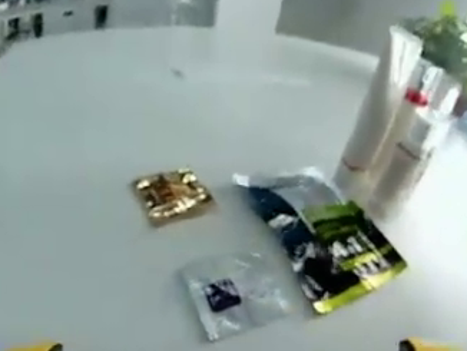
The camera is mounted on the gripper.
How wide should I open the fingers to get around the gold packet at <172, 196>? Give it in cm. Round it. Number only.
6
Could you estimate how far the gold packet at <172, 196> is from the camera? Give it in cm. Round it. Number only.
27
